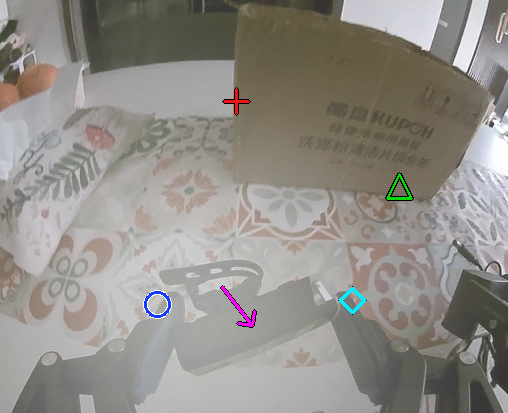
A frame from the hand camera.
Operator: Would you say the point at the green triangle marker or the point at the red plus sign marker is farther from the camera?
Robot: The point at the green triangle marker.
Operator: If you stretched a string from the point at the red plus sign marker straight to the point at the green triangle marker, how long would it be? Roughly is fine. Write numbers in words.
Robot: Eighteen centimetres.
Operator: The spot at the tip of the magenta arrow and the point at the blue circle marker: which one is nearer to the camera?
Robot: The spot at the tip of the magenta arrow.
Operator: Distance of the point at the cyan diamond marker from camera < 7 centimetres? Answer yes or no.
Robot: No.
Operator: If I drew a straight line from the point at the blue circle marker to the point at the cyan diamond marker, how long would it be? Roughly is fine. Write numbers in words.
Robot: Thirteen centimetres.
